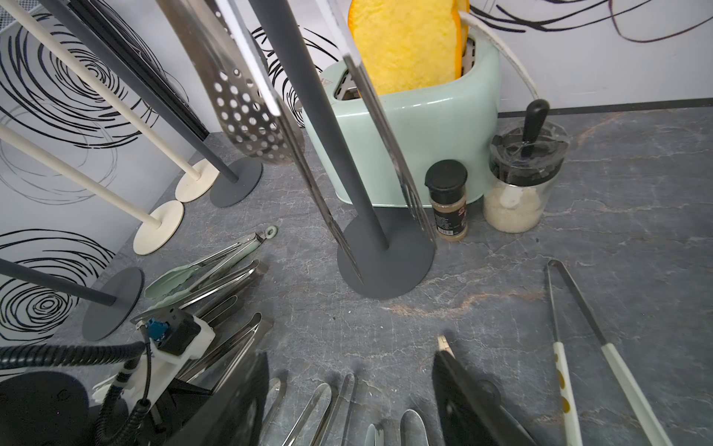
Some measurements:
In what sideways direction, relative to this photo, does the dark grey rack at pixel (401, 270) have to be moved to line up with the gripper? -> left
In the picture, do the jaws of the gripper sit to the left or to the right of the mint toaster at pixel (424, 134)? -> left
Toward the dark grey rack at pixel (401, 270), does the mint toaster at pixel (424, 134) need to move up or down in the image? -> down
